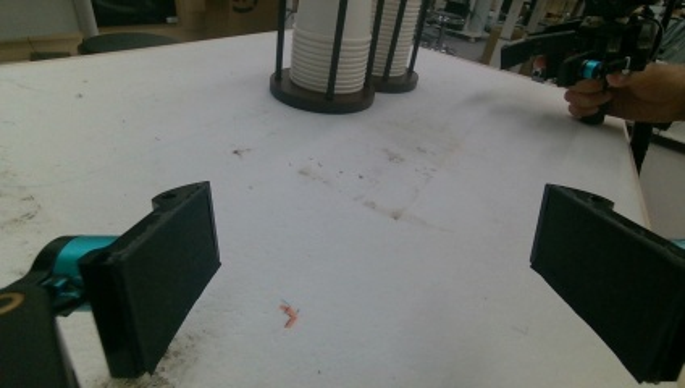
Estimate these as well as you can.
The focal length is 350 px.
Question: Which of the two, the spot at pixel (x=577, y=133) or the spot at pixel (x=504, y=170), is further from the camera?
Answer: the spot at pixel (x=577, y=133)

Question: Estimate the true distance between the spot at pixel (x=42, y=159) and the cup stacks at (x=327, y=49). [centimetres] A rough figure will do. Write numbers in words.
Answer: twenty-two centimetres

Question: I want to know how far the cup stacks at (x=327, y=49) is from the camera. [centimetres] A rough figure will do. Write numbers in words.
Answer: thirty-one centimetres

Question: What's the distance from my viewpoint to the spot at pixel (x=42, y=159)? [centimetres] A rough figure will do. Write numbers in words.
Answer: twenty-one centimetres

